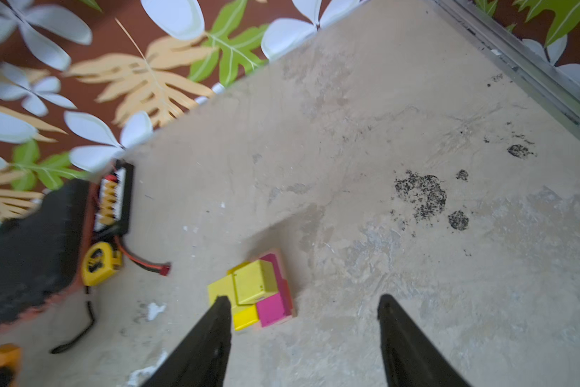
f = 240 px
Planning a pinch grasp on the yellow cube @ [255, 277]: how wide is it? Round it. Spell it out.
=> four centimetres
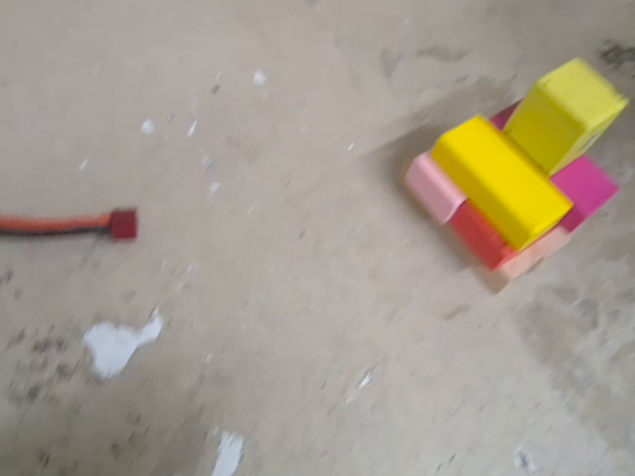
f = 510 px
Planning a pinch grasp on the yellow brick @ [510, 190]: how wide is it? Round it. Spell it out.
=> three centimetres
